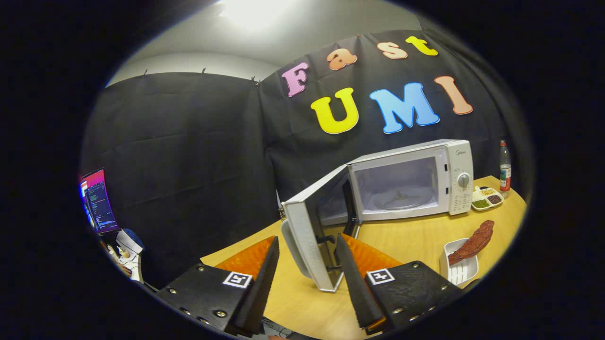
(1) Are the camera and the microwave door @ (309, 236) less than 9.6 inches apart?
Solution: yes
(2) How far is the surface at (307, 175) beyond the desk @ (411, 236) as seen from the camera? Give it in inches.
Solution: My estimate is 28.7 inches.
(3) Given the surface at (313, 93) and the surface at (367, 218), return the one farther from the camera.
Solution: Farther: the surface at (313, 93)
(4) Checking: how far is the surface at (263, 109) from my camera right now? Give it in inches.
Solution: Maybe 45.2 inches.
(5) What distance separates the surface at (313, 93) from the microwave door @ (309, 236)? Give it in inches.
Solution: Around 41.1 inches.
(6) Tell me the distance between the camera and the surface at (421, 212). Give it in inches.
Solution: The surface at (421, 212) sits about 14.1 inches away.
